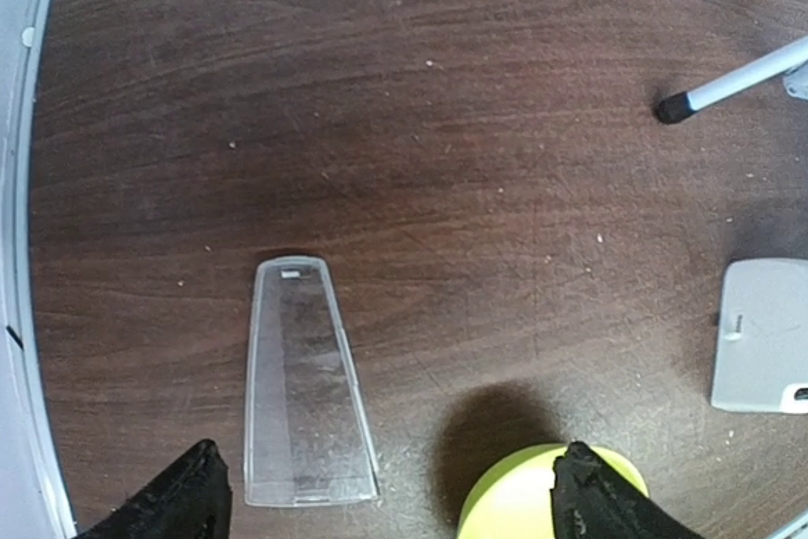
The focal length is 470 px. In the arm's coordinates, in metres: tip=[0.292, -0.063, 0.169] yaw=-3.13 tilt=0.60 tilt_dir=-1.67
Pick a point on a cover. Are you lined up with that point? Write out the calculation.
Cover: pixel (305, 403)
Spot straight below the gripper: (368, 375)
Offset right in the image ≈ -0.034 m
Offset up in the image ≈ -0.017 m
Image right, in the arm's axes = (cos(yaw), sin(yaw)) = (cos(-3.13), sin(-3.13)) = (-1.000, -0.012)
Image up, in the arm's axes = (-sin(yaw), cos(yaw)) = (0.012, -1.000)
Move = offset right * image right + offset up * image up = -0.034 * (-1.000, -0.012) + (-0.017) * (0.012, -1.000) = (0.034, 0.017) m
Target = tip + move = (0.292, -0.063) + (0.034, 0.017) = (0.326, -0.046) m
Distance to move = sqrt(0.034^2 + 0.017^2) = 0.038 m
Lined up (within 0.02 m)? 0.038 >= 0.02, so no
